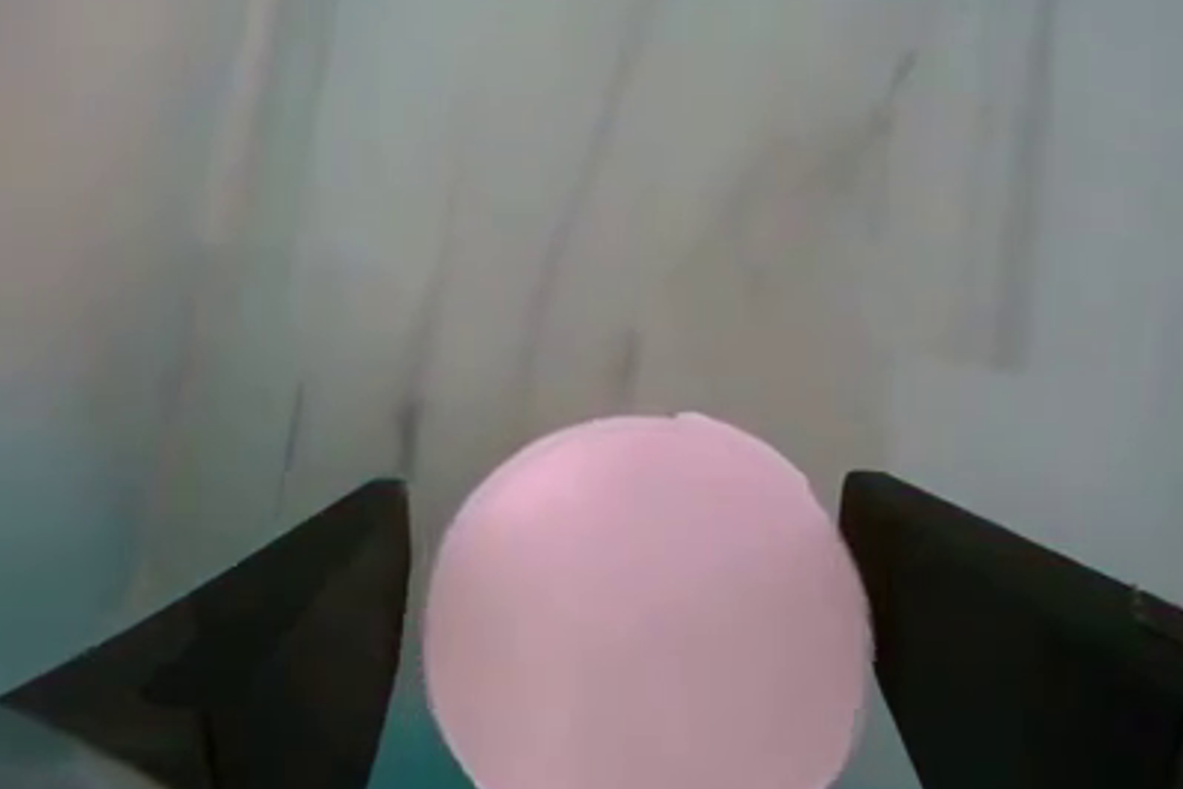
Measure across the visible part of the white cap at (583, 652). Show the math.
Real size: about 4.5 cm
Edges: (424, 672), (868, 617)
Size in pixels = sqrt((868 - 424)^2 + (672 - 617)^2) = 447 px
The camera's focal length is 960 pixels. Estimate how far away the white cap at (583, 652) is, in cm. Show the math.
Depth = focal length * real size / size in pixels = 960 * 4.5 / 447 = 9.7 cm
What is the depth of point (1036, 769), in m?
0.071
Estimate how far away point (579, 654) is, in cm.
9.7
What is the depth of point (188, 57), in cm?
18.6
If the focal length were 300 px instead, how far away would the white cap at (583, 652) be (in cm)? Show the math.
Depth = focal length * real size / size in pixels = 300 * 4.5 / 447 = 3.0 cm
